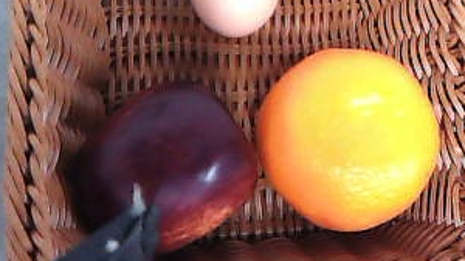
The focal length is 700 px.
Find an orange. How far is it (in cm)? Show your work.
Position in the image: (346, 128)
Edge pixels: (286, 73), (413, 200)
Apparent span = sqrt((413 - 286)**2 + (200 - 73)**2) = 180 px
True span ~ 7.3 cm
Depth = focal length * true span / apparent span = 700 * 7.3 / 180 = 28.4 cm
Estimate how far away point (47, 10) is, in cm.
26.8
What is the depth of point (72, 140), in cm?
27.6
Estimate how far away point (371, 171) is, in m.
0.275
